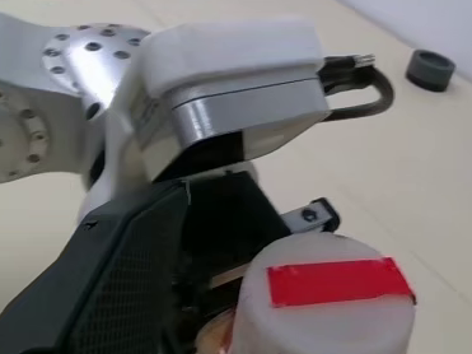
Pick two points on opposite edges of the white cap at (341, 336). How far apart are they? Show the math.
True size ≈ 3.5 cm
Endpoints: (237, 310), (406, 352)
Size in pixels = √((406 − 237)² + (352 − 310)²) = 174 px
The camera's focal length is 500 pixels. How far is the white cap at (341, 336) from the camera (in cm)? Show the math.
Distance from the camera = focal length × true size ÷ size in pixels = 500 × 3.5 ÷ 174 = 10.1 cm
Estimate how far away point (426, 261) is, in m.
0.381
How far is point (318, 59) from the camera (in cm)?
12.0
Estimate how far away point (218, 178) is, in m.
0.160
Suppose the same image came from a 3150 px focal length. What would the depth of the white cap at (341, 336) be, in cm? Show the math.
Distance from the camera = focal length × true size ÷ size in pixels = 3150 × 3.5 ÷ 174 = 63.4 cm
